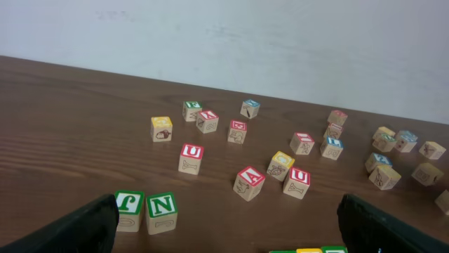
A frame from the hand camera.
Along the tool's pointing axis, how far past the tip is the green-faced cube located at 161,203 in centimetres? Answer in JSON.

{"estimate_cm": 11.4}

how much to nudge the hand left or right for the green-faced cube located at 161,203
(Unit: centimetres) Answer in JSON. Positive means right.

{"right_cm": -6.9}

